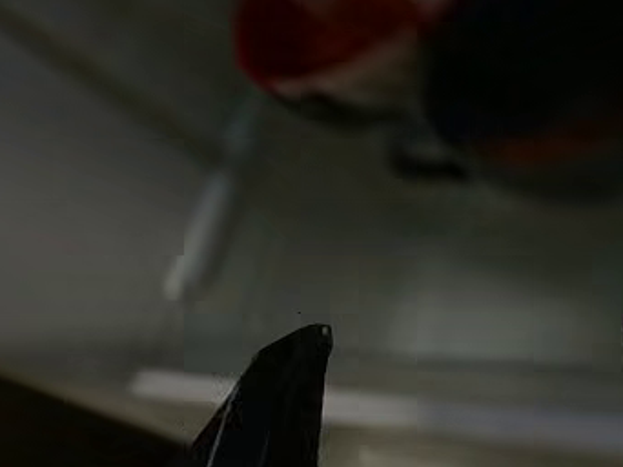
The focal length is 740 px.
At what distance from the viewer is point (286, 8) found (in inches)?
14.63

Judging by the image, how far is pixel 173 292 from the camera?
1.291 feet

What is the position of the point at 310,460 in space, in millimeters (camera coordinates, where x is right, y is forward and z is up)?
(0, 94, -28)

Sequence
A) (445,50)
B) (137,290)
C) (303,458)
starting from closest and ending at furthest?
(303,458) < (445,50) < (137,290)

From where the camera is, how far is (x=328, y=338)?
109 mm

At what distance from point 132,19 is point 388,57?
0.473 ft

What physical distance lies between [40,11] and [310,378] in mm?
291

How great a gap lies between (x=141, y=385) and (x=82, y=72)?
151 millimetres

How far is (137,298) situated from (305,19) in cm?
16.2

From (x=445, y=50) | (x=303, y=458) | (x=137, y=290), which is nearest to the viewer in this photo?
(x=303, y=458)

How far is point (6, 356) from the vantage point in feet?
1.090

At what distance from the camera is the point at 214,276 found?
400 mm

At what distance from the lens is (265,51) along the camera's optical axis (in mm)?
354

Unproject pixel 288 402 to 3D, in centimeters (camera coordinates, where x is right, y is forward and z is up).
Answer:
(-0.2, 8.7, -2.0)

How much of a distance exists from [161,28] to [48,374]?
175mm

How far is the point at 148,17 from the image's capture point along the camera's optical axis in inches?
14.95

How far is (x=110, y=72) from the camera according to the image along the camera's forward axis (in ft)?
1.199

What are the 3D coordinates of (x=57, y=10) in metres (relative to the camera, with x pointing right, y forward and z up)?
(-0.111, 0.343, 0.099)

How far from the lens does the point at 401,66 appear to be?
0.983 feet

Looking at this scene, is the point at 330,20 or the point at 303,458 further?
the point at 330,20
